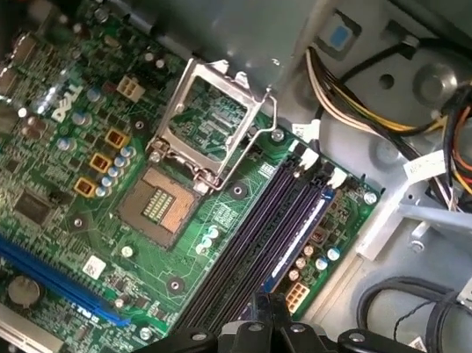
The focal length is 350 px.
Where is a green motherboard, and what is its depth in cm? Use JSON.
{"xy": [70, 176], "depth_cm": 22.1}
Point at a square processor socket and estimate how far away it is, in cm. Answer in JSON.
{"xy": [158, 207], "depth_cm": 22.3}
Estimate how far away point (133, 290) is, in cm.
22.8
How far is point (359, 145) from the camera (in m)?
0.231
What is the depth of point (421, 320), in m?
0.246
